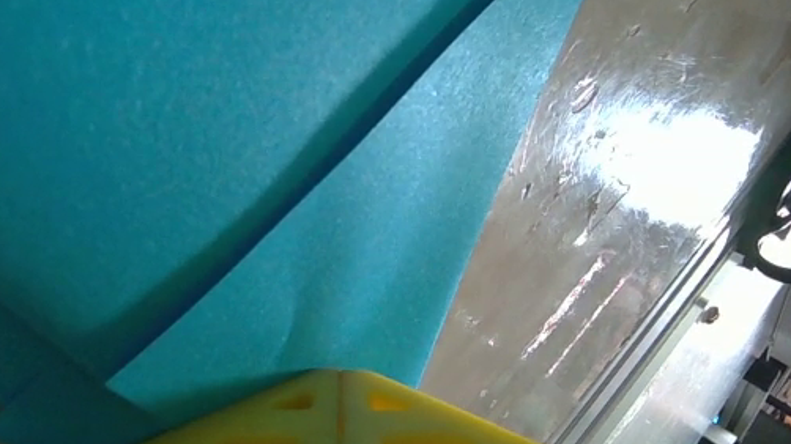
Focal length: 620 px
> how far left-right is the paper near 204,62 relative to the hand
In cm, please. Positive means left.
+1.3
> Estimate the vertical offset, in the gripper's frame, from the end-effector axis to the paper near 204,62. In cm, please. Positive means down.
-5.7
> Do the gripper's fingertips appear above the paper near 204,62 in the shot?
no
